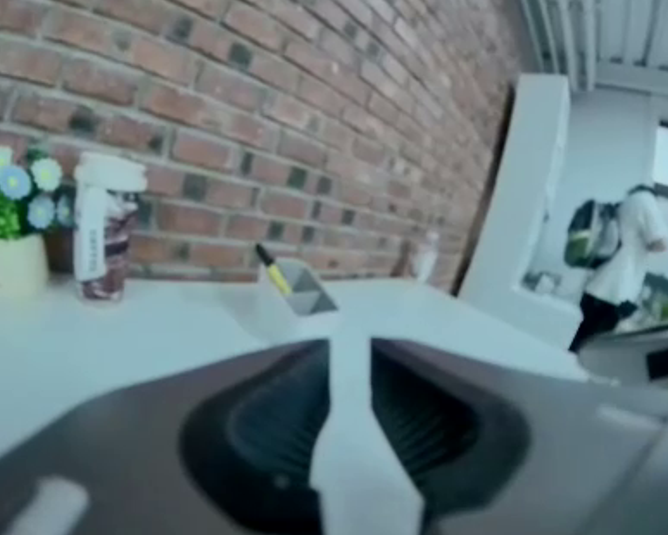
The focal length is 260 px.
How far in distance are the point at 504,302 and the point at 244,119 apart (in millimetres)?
1348

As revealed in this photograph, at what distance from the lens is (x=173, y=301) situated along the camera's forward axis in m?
0.371

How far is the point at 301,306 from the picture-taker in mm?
406

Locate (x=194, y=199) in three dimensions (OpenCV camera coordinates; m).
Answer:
(-0.234, -0.106, 0.395)

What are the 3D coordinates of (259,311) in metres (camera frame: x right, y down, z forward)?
(-0.112, 0.069, 0.396)

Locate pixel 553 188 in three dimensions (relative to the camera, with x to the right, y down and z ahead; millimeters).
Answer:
(1307, -411, 1207)

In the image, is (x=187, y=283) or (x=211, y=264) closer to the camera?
(x=187, y=283)

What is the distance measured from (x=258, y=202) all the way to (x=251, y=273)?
0.485 feet

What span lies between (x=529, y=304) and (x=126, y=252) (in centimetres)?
145.5

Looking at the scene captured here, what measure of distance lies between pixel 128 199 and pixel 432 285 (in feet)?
3.810

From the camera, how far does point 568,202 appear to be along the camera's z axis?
1738 mm

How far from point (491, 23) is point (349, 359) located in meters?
1.421

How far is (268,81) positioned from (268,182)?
185mm

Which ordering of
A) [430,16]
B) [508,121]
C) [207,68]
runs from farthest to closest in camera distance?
[508,121], [430,16], [207,68]

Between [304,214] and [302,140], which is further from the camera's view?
[304,214]

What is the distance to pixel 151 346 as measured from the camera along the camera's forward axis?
0.278 metres

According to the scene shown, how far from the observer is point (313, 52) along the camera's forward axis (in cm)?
39.1

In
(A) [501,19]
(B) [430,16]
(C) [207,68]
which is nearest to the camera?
(C) [207,68]

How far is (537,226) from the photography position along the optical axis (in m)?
1.148

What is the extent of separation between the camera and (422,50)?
556mm

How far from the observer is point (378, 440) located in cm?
26.5

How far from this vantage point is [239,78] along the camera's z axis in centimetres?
34.3
